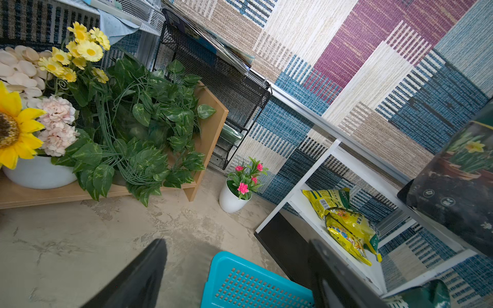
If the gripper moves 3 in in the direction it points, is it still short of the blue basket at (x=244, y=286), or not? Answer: yes
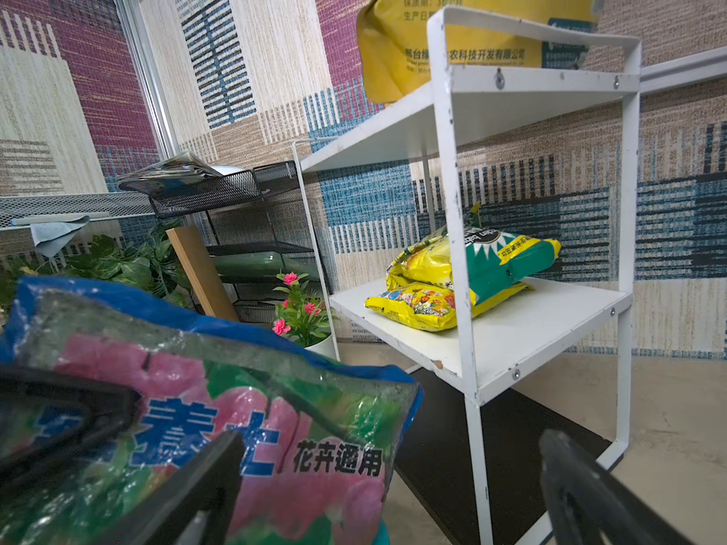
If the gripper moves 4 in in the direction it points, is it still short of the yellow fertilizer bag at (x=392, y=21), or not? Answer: yes
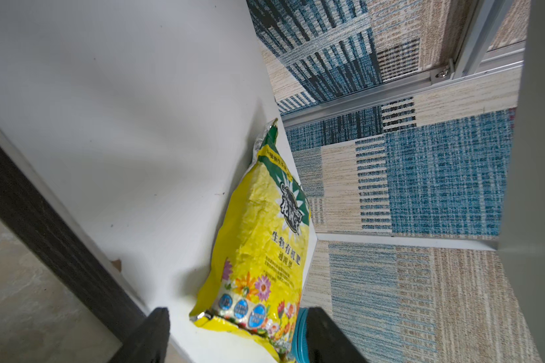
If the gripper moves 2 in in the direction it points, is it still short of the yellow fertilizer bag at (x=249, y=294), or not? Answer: no
